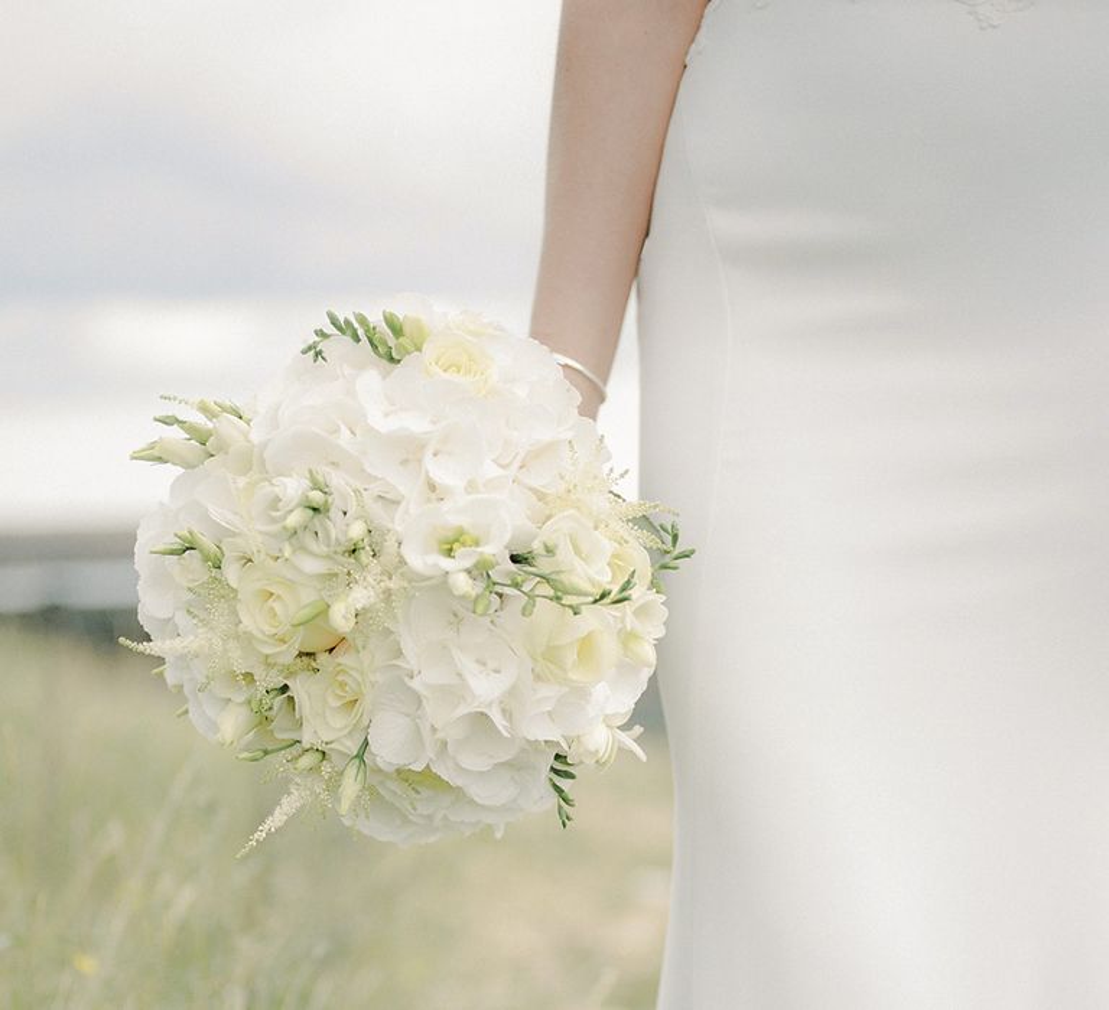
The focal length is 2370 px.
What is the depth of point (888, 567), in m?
1.418
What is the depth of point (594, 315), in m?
1.515
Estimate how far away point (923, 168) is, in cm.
145.8
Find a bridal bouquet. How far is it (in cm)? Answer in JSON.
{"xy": [406, 577], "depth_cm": 115.2}
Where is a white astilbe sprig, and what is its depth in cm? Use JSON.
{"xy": [280, 813], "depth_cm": 116.8}
